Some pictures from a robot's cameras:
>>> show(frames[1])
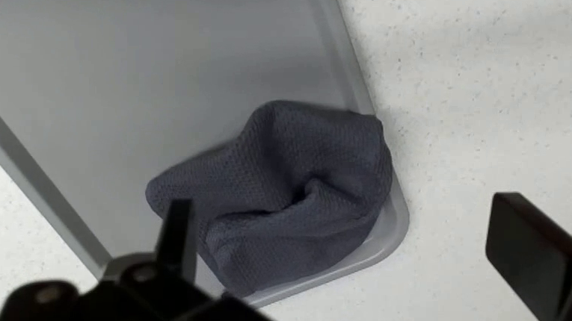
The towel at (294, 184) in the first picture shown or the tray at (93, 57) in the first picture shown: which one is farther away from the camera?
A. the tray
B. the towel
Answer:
B
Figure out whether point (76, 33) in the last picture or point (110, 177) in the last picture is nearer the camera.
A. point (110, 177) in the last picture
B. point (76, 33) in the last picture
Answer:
B
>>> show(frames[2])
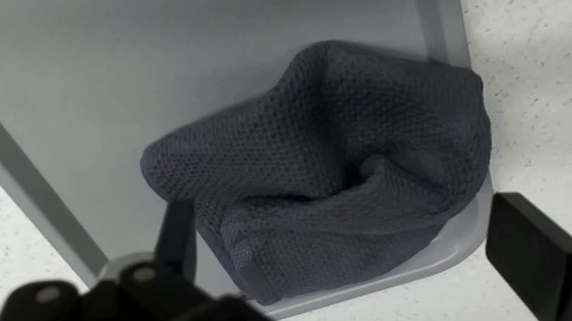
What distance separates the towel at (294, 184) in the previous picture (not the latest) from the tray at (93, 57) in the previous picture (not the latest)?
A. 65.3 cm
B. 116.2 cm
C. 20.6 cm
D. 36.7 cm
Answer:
C
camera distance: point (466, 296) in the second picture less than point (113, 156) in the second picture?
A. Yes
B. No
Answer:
B
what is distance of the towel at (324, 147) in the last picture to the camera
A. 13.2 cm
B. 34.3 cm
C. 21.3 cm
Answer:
B
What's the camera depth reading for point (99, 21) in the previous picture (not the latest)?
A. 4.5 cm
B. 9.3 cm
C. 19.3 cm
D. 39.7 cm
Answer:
D
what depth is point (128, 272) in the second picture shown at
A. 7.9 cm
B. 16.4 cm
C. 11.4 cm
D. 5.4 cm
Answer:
C
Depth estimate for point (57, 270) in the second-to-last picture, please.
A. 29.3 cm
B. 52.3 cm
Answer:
B
